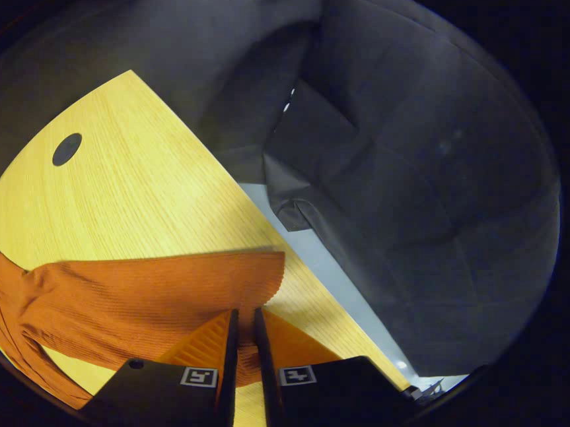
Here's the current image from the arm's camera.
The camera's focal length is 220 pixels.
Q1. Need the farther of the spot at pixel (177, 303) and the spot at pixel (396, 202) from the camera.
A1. the spot at pixel (396, 202)

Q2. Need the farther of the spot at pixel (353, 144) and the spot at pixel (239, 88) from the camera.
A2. the spot at pixel (353, 144)

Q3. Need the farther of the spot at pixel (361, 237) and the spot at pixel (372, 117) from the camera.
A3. the spot at pixel (361, 237)

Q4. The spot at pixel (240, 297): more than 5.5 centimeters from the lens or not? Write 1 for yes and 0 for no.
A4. 1

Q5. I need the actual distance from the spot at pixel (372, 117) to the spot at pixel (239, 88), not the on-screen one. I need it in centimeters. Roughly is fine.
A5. 37 centimeters

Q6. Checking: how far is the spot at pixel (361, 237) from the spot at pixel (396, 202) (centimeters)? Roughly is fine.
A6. 23 centimeters

